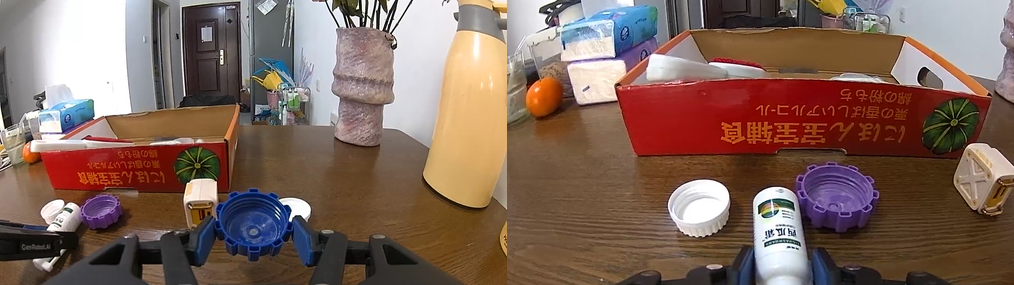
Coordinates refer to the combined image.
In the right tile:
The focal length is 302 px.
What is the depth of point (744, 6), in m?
3.92
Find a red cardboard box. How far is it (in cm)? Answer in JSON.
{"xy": [807, 124], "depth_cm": 23.5}
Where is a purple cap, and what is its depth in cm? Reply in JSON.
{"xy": [837, 196], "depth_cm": 19.7}
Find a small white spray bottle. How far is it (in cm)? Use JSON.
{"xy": [779, 233], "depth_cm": 14.5}
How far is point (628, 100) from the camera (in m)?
0.21
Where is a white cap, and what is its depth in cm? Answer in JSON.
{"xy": [699, 208], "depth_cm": 19.1}
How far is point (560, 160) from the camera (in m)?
0.25
